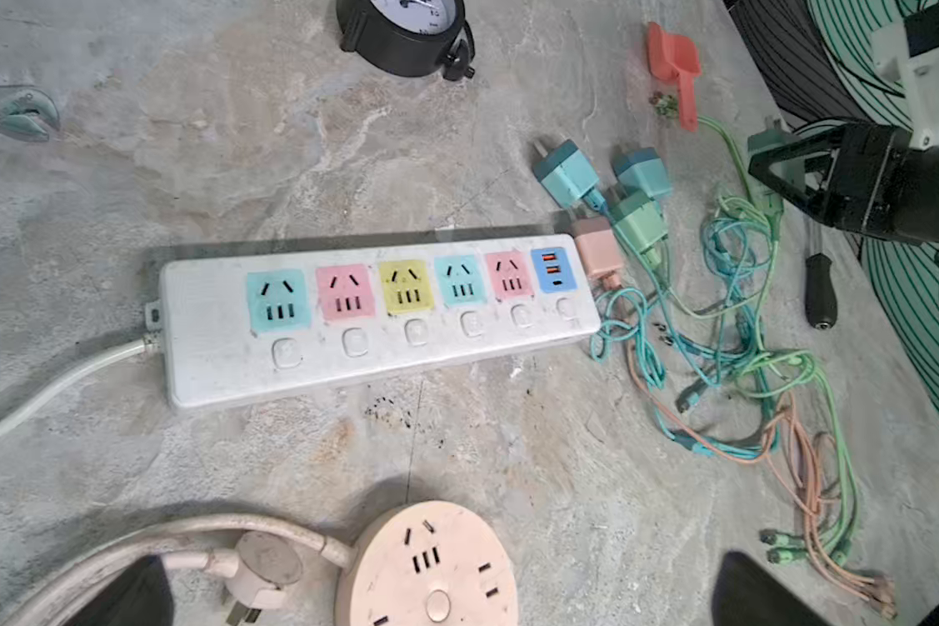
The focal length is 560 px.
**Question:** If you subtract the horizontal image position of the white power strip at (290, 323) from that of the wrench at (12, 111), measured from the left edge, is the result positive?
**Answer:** no

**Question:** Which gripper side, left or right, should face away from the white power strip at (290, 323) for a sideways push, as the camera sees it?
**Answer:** right

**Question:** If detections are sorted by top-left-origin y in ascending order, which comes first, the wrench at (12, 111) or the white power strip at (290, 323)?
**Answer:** the wrench

